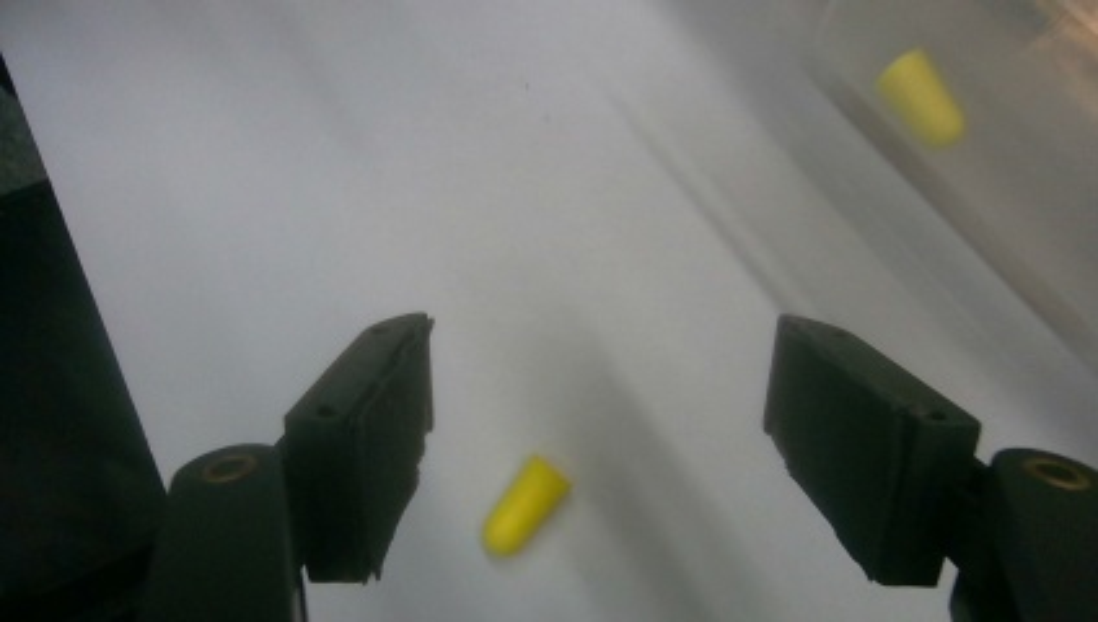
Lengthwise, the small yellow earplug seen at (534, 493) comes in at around 25mm.
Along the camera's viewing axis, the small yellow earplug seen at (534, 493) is 135mm out.
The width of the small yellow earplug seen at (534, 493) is 11mm.
